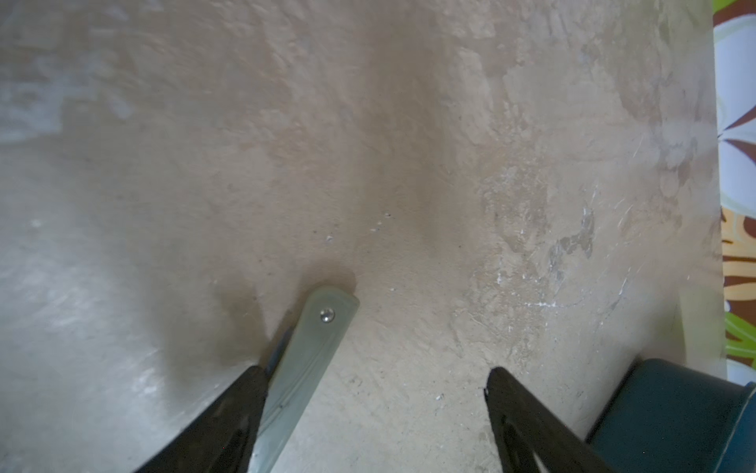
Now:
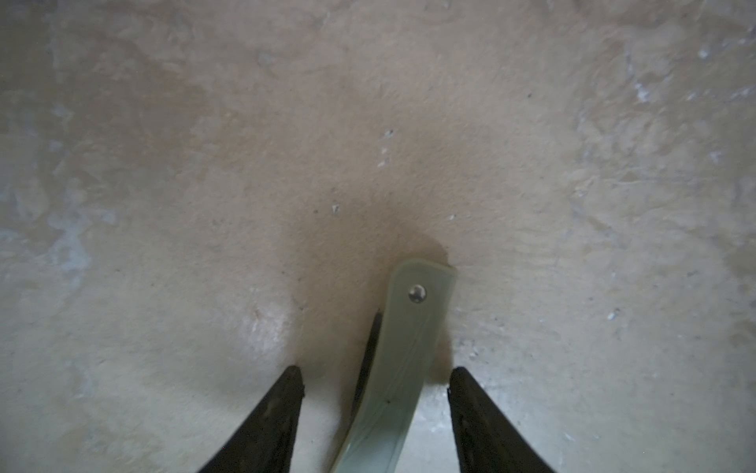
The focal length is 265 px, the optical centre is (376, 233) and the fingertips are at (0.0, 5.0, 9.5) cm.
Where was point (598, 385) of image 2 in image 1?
[412, 444]
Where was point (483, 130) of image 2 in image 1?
[432, 249]
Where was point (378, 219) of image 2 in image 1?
[351, 264]
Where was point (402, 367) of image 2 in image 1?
[301, 375]
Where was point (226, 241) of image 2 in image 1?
[228, 207]
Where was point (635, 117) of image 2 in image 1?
[492, 288]
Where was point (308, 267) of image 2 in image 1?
[282, 269]
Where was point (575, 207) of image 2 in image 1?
[451, 321]
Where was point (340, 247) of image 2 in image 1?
[315, 267]
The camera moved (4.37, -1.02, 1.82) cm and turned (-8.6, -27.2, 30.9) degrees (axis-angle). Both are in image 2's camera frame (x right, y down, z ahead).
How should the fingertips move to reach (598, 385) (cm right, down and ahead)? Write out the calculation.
Match in image 1: (412, 444)
Lens distortion: small, but non-square pixels can throw off triangulation
Depth by eye ≈ 10.3 cm
Right of the camera ≈ 8.7 cm
Down from the camera ≈ 5.5 cm
From the fingertips = (right, down, depth) − fingertips = (8.7, 5.5, 10.3) − (0.0, 5.0, 9.5) = (8.7, 0.5, 0.8) cm
If I closed now, would that point be between the fingertips? no
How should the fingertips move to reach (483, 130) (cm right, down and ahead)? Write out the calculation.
Match in image 1: (432, 249)
Lens distortion: small
Corrected for the turn = (432, 249) rotated by (8.6, 27.2, -30.9) degrees = (574, 130)
Shift in x = 574 − 483 = 91 px
Pixels from centre = 574 − 376 = 198 px
Depth = (focal length × move right − pixels from centre × move ahead) ÷ shift = (265 × 4.37 − 198 × 1.82) ÷ 91 = (1158.05 − 360.36) ÷ 91 = 797.69 ÷ 91 = 8.8 cm
Right of the camera ≈ 3.6 cm
Down from the camera ≈ -3.2 cm
From the fingertips = (right, down, depth) − fingertips = (3.6, -3.2, 8.8) − (0.0, 5.0, 9.5) = (3.6, -8.2, -0.7) cm
If I closed now, would that point be between the fingertips? no
